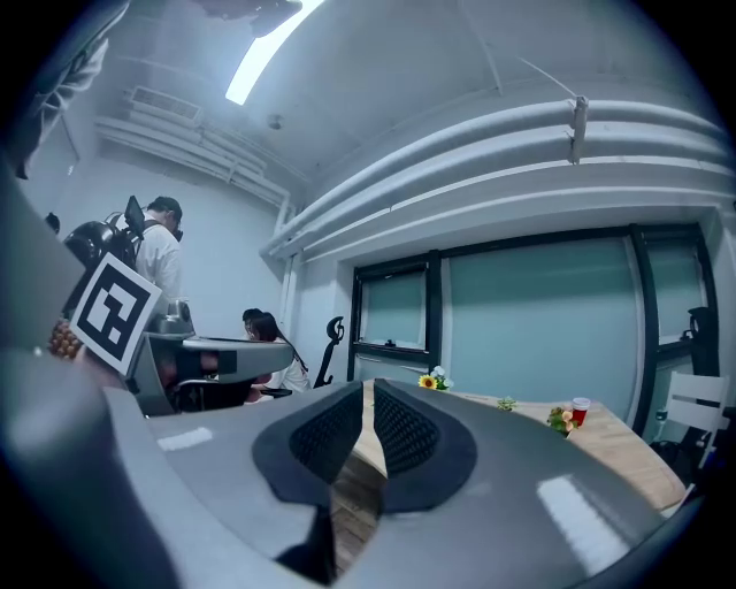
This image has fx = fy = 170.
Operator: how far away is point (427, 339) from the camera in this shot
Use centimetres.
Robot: That's 129.5 cm.
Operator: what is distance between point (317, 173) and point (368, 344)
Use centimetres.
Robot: Estimated: 228.1 cm.
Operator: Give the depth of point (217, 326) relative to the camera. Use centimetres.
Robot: The depth is 149.6 cm.
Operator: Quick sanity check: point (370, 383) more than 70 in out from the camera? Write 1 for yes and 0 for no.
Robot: 0
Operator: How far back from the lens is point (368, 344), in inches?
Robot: Its depth is about 65.5 in.
